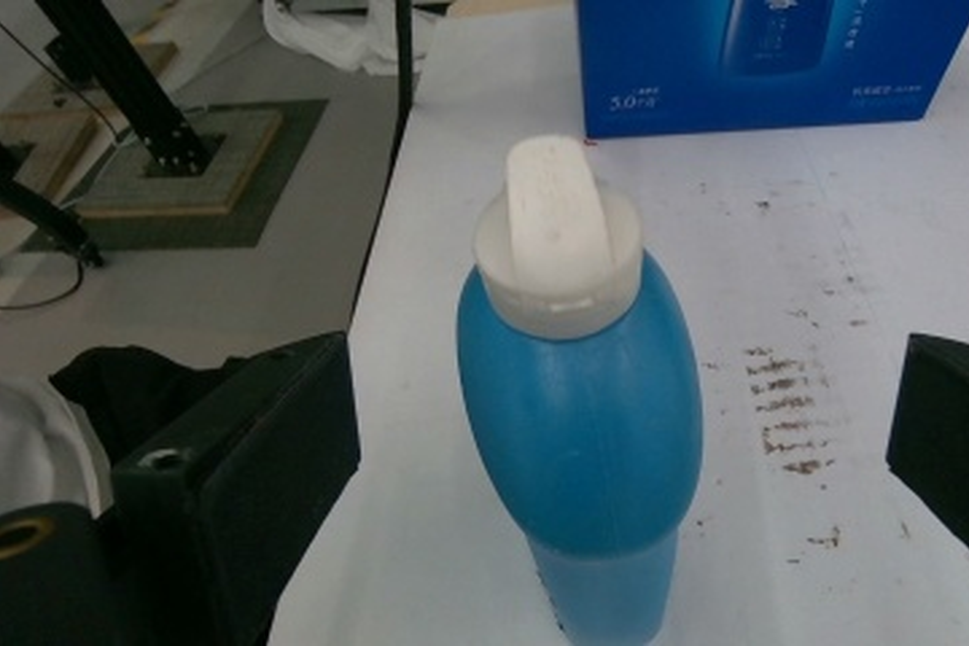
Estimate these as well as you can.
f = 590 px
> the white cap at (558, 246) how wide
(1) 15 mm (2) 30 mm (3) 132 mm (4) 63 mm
2
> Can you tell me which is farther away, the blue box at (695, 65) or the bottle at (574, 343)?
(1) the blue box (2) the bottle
1
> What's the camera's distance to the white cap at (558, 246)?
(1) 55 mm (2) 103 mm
2
